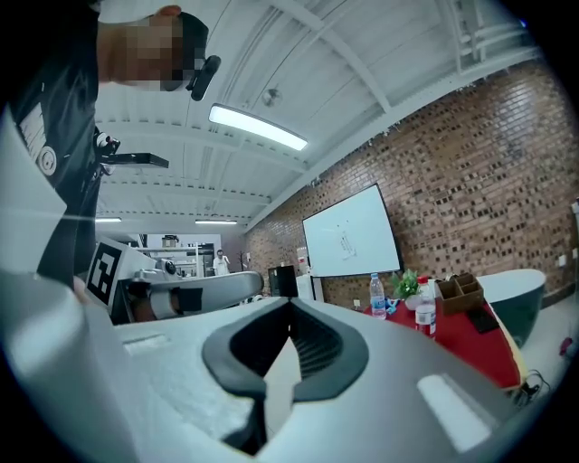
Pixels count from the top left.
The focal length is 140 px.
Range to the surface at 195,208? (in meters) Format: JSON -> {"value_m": 3.61}
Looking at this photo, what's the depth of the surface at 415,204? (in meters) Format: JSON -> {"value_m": 1.16}
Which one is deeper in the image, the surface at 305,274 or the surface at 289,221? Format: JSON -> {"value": "surface at 289,221"}
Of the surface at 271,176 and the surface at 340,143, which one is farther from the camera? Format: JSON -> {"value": "surface at 271,176"}
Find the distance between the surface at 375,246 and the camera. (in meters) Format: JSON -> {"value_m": 1.27}
